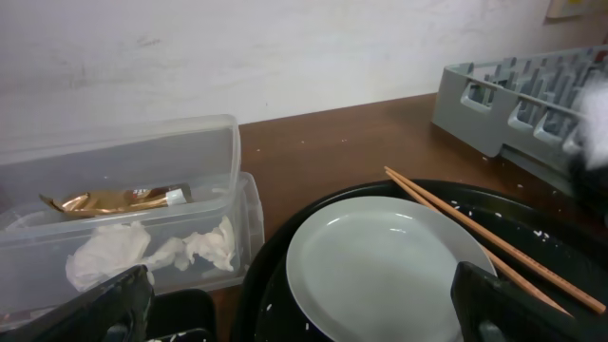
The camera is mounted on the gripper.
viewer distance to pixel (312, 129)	0.593 m
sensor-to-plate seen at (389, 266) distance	0.305 m
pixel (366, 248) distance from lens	0.325 m
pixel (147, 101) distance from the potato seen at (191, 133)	Not in frame
